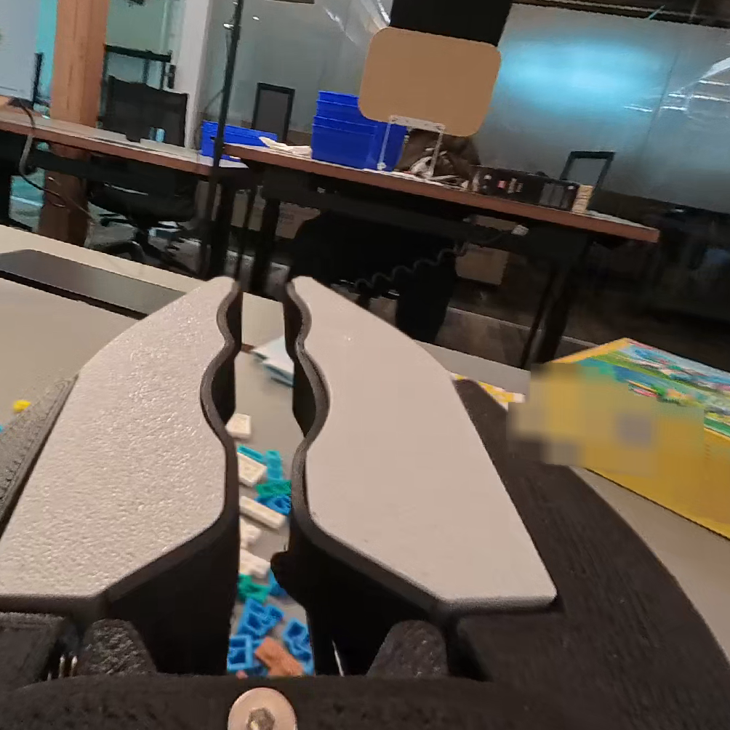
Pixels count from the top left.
the surface at (478, 219) camera distance (meters): 1.73
farther from lens, the surface at (701, 217) or the surface at (129, 86): surface at (701, 217)
the surface at (217, 315) farther than the surface at (590, 547) by (meters): 0.03
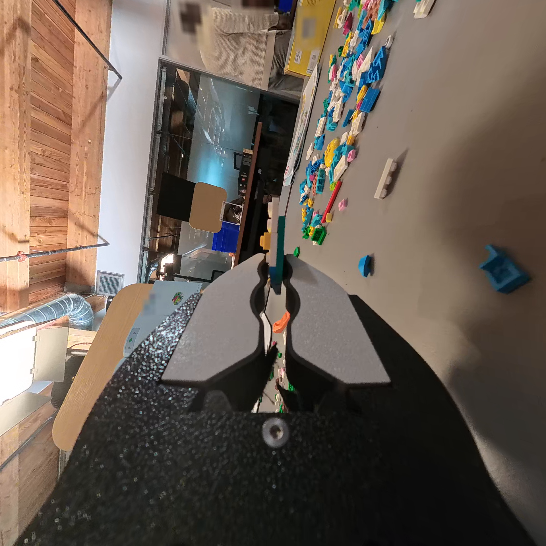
the surface at (51, 265) camera distance (meters): 3.35
farther from lens, the surface at (34, 40) or the surface at (462, 70): surface at (34, 40)
